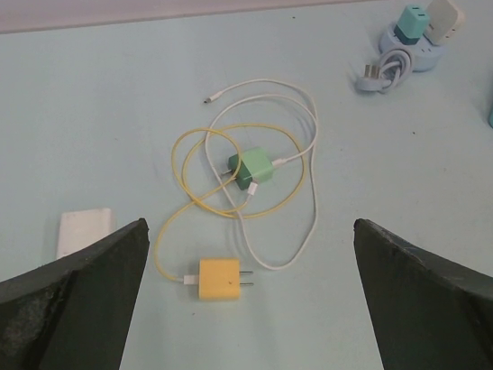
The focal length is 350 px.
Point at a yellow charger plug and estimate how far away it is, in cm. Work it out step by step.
Pixel: (220, 284)
Edges: (225, 258), (225, 299)
Span in the image = 299 − 258 = 41 px
Actual span ≈ 4.1 cm
Depth = focal length × actual span / span in the image = 350 × 4.1 / 41 = 35.0 cm
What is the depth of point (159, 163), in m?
0.454
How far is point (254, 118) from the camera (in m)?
0.504
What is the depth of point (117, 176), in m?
0.441
